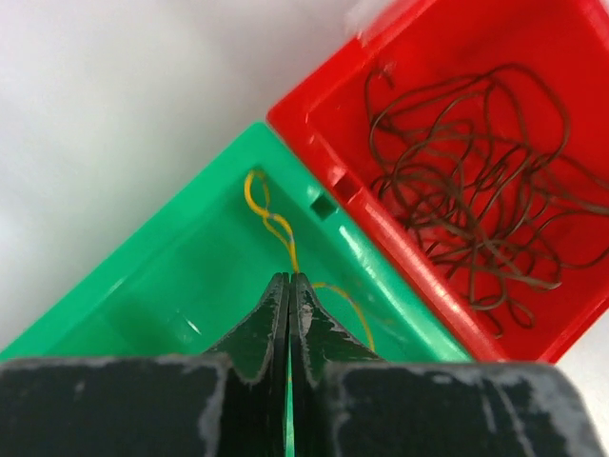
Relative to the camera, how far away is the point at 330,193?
0.13 metres

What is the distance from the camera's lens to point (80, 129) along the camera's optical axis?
19.1cm

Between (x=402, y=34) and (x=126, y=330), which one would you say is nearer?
(x=402, y=34)

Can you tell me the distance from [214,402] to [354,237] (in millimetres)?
107

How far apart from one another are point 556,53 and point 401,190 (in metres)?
0.08

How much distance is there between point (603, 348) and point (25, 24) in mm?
354

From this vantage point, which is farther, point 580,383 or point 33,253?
point 580,383

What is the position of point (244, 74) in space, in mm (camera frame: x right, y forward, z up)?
(-30, 202, 76)

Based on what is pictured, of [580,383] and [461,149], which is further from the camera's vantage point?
[580,383]

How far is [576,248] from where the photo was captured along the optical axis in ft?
0.71

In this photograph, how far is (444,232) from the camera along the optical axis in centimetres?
21.4

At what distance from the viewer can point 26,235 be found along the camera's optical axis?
7.46 inches

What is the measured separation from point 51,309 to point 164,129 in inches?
4.18

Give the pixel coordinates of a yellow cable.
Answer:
[266, 215]

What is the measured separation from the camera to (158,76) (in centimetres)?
19.6

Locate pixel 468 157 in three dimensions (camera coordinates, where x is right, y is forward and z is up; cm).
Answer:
(8.5, 21.5, 3.7)

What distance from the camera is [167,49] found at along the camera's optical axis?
0.643 ft

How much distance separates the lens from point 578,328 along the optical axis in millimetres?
190
